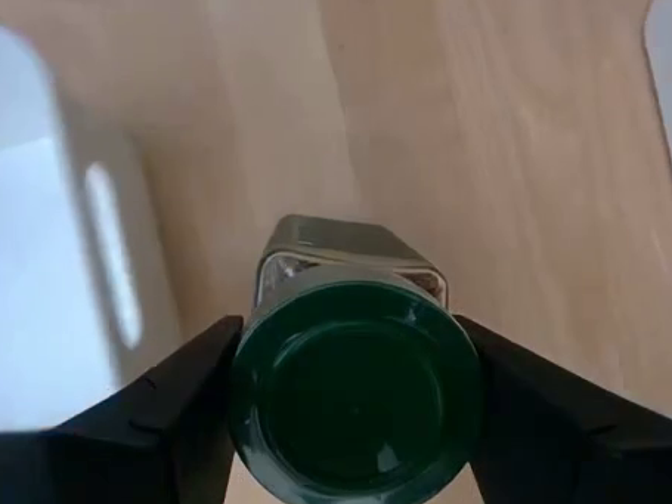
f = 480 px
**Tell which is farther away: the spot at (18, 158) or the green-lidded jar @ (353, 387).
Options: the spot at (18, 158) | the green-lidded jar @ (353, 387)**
the spot at (18, 158)

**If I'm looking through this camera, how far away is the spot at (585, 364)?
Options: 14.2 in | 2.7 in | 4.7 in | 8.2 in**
8.2 in

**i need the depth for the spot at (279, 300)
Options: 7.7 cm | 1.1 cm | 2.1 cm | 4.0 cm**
7.7 cm

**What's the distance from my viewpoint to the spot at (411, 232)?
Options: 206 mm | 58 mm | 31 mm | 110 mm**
206 mm

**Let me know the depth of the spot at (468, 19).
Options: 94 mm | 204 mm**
204 mm

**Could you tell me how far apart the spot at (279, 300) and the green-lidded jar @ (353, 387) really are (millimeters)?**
18 mm

